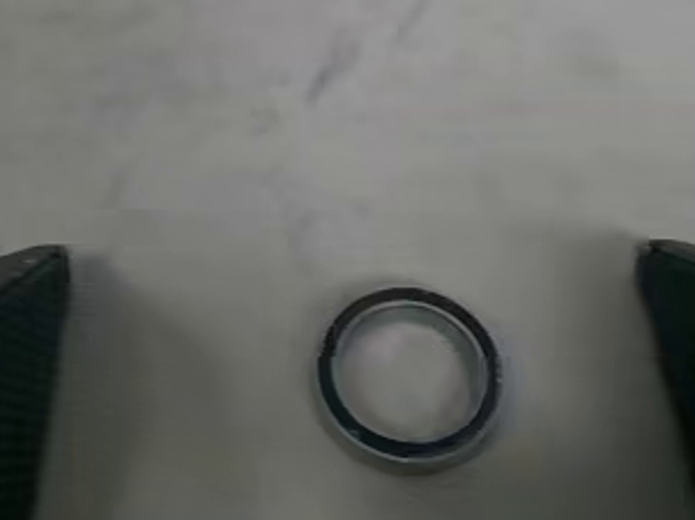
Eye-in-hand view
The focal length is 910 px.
- pixel (x=79, y=63) distance to camera: 12.2 centimetres
- depth to pixel (x=47, y=417): 9.4 centimetres
- pixel (x=100, y=162) depth value: 11.4 centimetres
